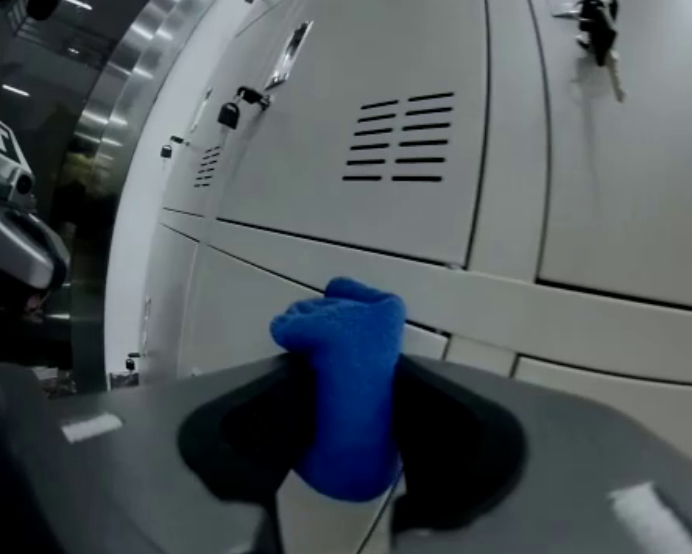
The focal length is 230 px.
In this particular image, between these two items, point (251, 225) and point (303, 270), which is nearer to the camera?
point (303, 270)

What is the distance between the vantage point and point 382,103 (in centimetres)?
12.7

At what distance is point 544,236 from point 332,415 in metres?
0.111

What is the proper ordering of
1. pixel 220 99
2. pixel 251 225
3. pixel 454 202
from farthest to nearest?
pixel 220 99, pixel 251 225, pixel 454 202

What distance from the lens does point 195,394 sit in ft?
0.193

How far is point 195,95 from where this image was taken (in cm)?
39.5

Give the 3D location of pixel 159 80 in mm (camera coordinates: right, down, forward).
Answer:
(-407, -403, 319)

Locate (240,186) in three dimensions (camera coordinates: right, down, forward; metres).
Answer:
(-0.107, -0.089, 0.215)

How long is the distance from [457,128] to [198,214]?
0.307 metres

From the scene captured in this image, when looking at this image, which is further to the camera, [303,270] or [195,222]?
[195,222]

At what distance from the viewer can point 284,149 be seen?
0.180 meters

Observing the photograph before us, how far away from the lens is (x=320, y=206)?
0.149 meters

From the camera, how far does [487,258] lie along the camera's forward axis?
0.092 m

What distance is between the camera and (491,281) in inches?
3.58

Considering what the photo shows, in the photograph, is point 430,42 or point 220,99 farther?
point 220,99

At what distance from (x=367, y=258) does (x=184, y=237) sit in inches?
11.75

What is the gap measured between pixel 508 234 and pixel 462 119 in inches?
2.58

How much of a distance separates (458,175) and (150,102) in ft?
1.980

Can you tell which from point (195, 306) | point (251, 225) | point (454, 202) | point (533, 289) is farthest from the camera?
point (195, 306)

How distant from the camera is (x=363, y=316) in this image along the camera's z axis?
97 millimetres

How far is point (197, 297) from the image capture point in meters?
0.250

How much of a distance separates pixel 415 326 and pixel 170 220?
43.8cm

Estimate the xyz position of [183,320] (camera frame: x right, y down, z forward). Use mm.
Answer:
(-210, 62, 273)
